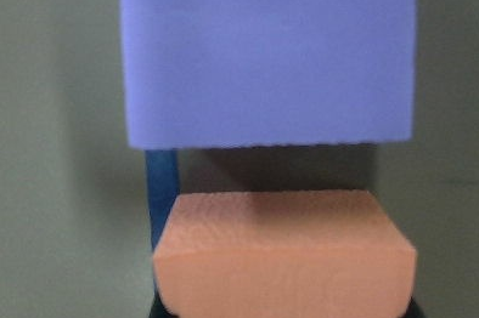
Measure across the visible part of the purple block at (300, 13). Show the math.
Actual size: about 5.8 cm
Endpoints: (122, 13), (415, 13)
Size in pixels = 415 - 122 = 293 px
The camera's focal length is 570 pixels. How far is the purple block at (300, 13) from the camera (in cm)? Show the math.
Distance = focal length * actual size / size in pixels = 570 * 5.8 / 293 = 11.3 cm
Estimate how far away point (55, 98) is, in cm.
17.9
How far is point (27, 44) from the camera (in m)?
0.18
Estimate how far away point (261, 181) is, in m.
0.18
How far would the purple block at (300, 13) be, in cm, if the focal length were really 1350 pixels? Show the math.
Distance = focal length * actual size / size in pixels = 1350 * 5.8 / 293 = 26.7 cm
